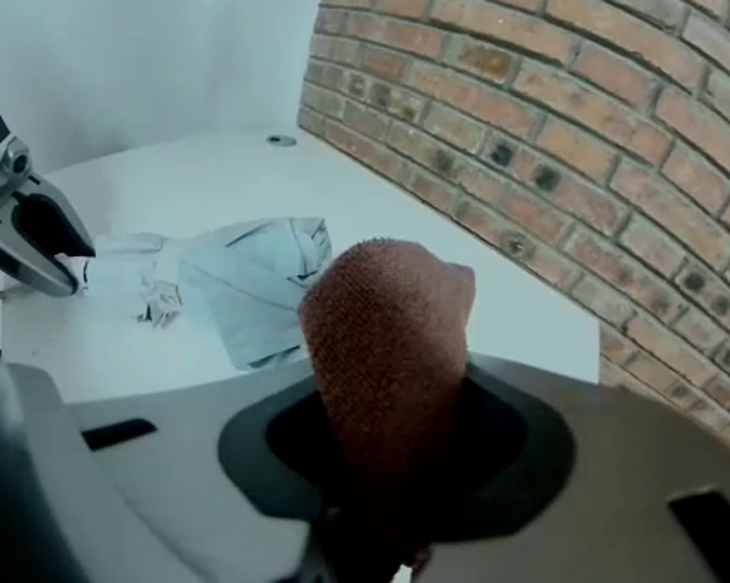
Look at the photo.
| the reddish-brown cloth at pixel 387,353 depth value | 7.3 cm |
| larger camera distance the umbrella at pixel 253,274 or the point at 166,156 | The point at 166,156 |
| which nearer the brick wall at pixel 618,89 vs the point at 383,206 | The brick wall at pixel 618,89 |
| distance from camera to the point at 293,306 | 20.5 cm |
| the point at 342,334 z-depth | 7.4 cm |
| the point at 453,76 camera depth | 30.2 cm |
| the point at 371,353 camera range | 7.3 cm |
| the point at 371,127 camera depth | 45.1 cm |
